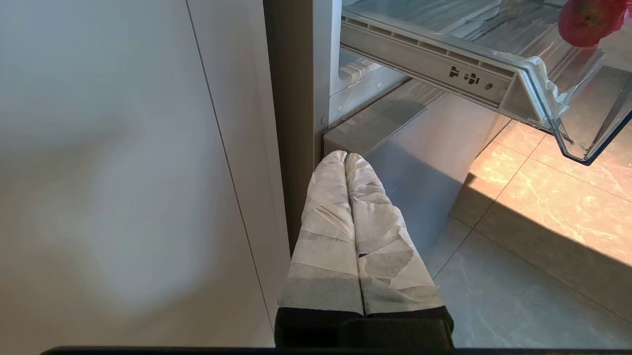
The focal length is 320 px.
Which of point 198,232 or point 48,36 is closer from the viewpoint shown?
point 48,36

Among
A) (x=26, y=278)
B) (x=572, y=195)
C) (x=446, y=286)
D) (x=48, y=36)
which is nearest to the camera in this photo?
(x=48, y=36)

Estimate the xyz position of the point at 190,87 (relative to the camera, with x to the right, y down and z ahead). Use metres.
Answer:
(-0.095, -0.071, 0.238)

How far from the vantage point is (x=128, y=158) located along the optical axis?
8.99 inches

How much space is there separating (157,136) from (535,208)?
4.878ft

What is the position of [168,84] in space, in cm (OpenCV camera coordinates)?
(-10.5, -6.8, 22.4)

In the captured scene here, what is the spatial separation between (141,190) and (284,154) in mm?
192

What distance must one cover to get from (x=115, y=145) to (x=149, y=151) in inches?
0.97

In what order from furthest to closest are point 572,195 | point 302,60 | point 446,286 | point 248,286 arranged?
point 572,195, point 446,286, point 248,286, point 302,60

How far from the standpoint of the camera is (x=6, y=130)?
6.68 inches

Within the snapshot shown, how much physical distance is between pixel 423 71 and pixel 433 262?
965 millimetres

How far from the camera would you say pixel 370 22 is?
0.35 metres

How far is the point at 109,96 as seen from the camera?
0.654ft

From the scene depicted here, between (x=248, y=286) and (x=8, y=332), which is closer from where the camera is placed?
(x=8, y=332)

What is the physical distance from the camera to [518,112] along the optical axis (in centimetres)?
27.8

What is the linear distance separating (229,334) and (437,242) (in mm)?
932

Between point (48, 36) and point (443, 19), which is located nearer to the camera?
point (48, 36)

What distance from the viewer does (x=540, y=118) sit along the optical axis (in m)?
0.27

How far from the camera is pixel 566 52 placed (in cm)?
40.7

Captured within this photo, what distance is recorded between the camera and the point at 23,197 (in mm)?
190

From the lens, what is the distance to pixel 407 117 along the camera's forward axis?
1.332 ft

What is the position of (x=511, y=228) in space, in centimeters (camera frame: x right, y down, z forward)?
(75.2, 18.2, 124.5)

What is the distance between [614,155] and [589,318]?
963mm
